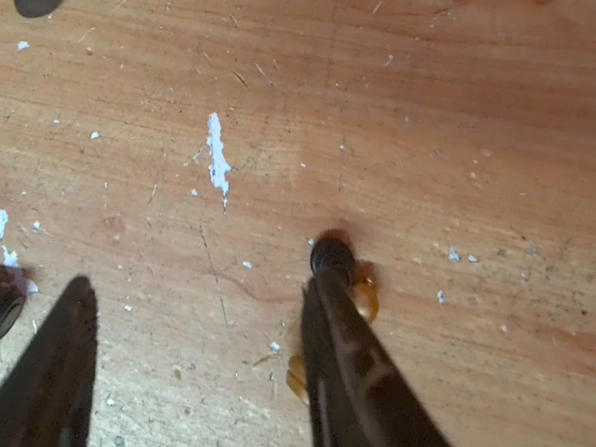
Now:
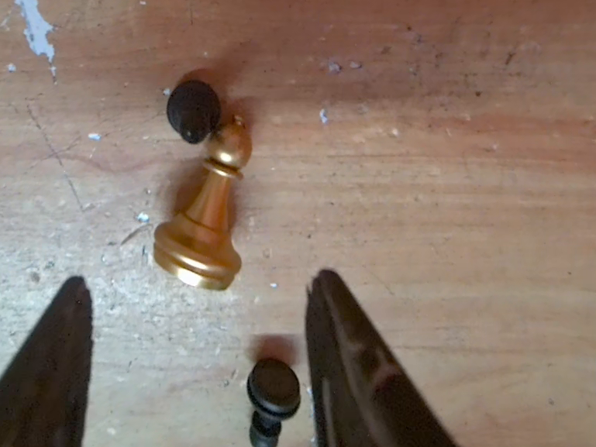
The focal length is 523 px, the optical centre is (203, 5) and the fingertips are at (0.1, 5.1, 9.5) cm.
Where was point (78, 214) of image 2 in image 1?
[223, 329]
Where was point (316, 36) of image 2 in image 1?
[441, 225]
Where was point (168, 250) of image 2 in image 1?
[292, 383]
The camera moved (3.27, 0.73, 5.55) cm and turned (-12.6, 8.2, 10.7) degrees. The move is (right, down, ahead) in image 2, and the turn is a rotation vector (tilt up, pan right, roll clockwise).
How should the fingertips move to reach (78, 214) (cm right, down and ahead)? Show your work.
In image 1: (223, 329)
Lens distortion: small
With the camera's turn undone = (223, 329) rotated by (12.6, -8.2, -10.7) degrees = (194, 185)
Disparity in x = 194 − 78 = 116 px
Pixels from centre = 194 − 203 = -9 px
Depth = (focal length × move right − pixels from centre × move ahead) ÷ disparity = (523 × 3.27 − (-9) × 5.55) ÷ 116 = (1710.21 − (-49.95)) ÷ 116 = 1760.16 ÷ 116 = 15.2 cm
Right of the camera ≈ -3.6 cm
Down from the camera ≈ 5.7 cm
Offset = (right, down, depth) − fingertips = (-3.6, 5.7, 15.2) − (0.1, 5.1, 9.5) = (-3.7, 0.6, 5.7) cm
Would closing now pinch that exact spot? no
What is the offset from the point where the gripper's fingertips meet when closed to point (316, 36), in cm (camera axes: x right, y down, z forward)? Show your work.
In image 1: (441, 225)
Lens distortion: small
With the camera's turn undone = (441, 225) rotated by (12.6, -8.2, -10.7) degrees = (368, 56)
Disparity in x = 368 − 316 = 52 px
Pixels from centre = 368 − 203 = 165 px
Depth = (focal length × move right − pixels from centre × move ahead) ÷ disparity = (523 × 3.27 − 165 × 5.55) ÷ 52 = (1710.21 − 915.75) ÷ 52 = 794.46 ÷ 52 = 15.3 cm
Right of the camera = (x − centre x) × depth ÷ focal length = (316 − 203) × 15.3 ÷ 523 = 3.3 cm
Down from the camera = (y − centre y) × depth ÷ focal length = (36 − 5) × 15.3 ÷ 523 = 0.9 cm
Offset = (right, down, depth) − fingertips = (3.3, 0.9, 15.3) − (0.1, 5.1, 9.5) = (3.2, -4.2, 5.8) cm
Would closing now pinch that exact spot? no
